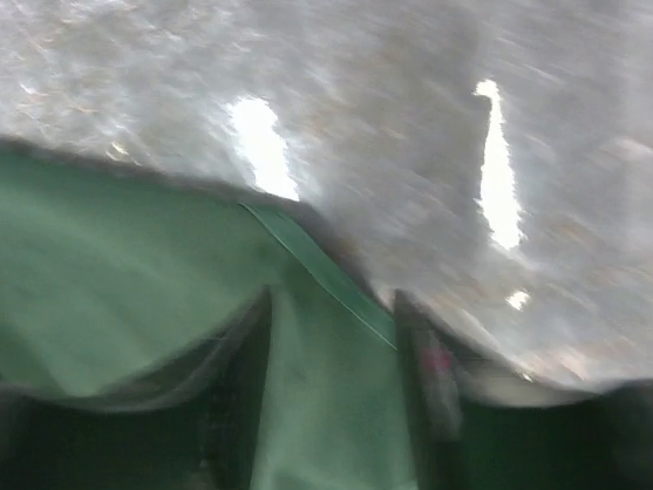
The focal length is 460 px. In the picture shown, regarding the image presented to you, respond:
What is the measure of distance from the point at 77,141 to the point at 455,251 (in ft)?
0.44

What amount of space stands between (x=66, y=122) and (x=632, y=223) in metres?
0.19

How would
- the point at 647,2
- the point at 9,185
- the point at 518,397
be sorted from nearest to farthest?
the point at 518,397 < the point at 647,2 < the point at 9,185

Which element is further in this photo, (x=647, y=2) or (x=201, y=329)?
(x=201, y=329)

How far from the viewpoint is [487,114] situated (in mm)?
130

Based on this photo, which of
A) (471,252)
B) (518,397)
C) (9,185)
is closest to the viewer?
(518,397)

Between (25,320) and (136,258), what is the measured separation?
2.66 inches

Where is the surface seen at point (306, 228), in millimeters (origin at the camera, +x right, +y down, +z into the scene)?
(-7, -6, 155)

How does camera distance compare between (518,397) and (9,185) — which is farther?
(9,185)

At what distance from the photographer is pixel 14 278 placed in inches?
7.45

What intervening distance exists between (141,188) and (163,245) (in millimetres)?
23

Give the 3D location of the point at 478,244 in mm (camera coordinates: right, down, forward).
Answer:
(49, 0, 146)

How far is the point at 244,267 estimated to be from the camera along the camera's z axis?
0.554 ft

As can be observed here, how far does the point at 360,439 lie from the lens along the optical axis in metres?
0.19

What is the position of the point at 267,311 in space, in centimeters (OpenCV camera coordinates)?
(-1.8, 2.0, 14.3)

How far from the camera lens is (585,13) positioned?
116mm

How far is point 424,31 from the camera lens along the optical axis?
0.408ft

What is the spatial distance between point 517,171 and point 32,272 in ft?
0.61

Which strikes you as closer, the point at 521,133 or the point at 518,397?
the point at 518,397

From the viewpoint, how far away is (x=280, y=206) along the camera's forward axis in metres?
0.15

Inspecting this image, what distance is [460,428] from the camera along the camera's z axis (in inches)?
2.84

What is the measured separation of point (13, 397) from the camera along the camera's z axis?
37 millimetres

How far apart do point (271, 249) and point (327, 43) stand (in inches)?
2.79
